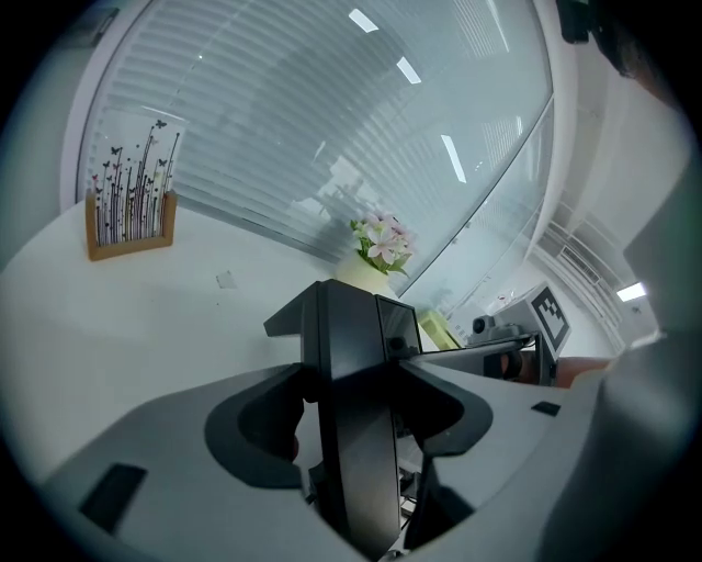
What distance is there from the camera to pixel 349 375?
8.9cm

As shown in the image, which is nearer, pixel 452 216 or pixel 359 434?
pixel 359 434

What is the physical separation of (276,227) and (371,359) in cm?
35.2

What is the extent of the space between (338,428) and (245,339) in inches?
5.07

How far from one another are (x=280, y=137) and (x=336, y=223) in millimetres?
229

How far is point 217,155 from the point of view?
200 mm

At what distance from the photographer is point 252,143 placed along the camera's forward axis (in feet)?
0.711

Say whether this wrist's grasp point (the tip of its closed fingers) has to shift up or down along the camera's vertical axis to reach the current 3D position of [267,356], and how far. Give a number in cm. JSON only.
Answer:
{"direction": "down", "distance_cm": 2.3}

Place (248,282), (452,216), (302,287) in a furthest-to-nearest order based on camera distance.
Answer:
(452,216)
(302,287)
(248,282)

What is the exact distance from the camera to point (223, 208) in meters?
0.264

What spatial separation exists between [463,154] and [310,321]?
0.666m

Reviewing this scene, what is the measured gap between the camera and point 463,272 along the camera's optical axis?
947 mm

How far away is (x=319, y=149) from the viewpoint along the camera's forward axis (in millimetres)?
275

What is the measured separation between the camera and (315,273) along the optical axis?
343 millimetres

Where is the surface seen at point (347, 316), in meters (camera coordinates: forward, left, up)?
(0.099, 0.002, -0.020)

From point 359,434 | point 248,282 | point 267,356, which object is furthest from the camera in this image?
point 248,282

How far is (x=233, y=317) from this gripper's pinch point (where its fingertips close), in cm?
14.4

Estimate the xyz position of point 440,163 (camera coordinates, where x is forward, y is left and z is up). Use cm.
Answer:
(39.6, -26.9, 36.0)

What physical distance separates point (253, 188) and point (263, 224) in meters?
0.080

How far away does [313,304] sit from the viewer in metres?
0.101

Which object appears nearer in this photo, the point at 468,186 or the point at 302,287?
the point at 302,287

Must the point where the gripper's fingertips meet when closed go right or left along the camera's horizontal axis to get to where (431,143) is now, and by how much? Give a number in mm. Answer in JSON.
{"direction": "right", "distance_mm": 213}

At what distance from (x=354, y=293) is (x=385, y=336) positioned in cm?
3.7

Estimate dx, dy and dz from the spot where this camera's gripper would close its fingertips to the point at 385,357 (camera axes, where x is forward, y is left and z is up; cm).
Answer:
(-0.6, -1.5, 0.4)

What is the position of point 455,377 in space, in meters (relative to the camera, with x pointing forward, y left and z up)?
(0.072, -0.055, -0.049)

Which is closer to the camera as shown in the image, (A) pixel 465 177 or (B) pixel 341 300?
(B) pixel 341 300

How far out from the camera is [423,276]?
73.4cm
